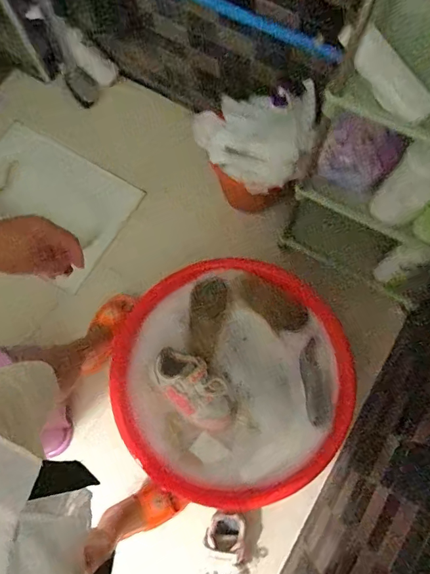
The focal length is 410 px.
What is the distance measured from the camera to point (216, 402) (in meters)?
1.015

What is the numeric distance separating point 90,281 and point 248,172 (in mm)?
652

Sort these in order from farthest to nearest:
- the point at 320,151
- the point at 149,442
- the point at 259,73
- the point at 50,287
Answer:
the point at 50,287 > the point at 259,73 > the point at 149,442 > the point at 320,151

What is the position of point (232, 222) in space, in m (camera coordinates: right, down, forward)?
(0.054, -0.206, 1.323)

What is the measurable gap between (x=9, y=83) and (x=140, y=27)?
1.590ft

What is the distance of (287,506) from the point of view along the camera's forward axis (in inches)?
42.74

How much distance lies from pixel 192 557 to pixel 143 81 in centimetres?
133.0

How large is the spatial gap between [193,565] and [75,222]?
41.34 inches

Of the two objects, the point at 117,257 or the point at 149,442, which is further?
the point at 117,257

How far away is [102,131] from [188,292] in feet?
2.243

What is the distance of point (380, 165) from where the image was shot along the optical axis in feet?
2.790

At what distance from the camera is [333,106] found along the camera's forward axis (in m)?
0.637

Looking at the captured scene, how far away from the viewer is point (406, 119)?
0.645 m

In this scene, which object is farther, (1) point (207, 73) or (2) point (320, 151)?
(1) point (207, 73)

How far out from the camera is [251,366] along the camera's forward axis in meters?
1.037

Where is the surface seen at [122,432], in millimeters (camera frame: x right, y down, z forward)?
(-227, 357, 1013)

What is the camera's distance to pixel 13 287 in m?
1.337

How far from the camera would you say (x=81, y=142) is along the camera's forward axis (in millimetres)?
1388

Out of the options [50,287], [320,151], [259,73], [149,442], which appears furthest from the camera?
[50,287]

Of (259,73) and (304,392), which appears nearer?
(304,392)

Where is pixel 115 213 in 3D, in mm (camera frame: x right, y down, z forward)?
(-329, -243, 1376)

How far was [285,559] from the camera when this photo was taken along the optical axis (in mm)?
999

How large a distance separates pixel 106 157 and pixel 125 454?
93.9cm
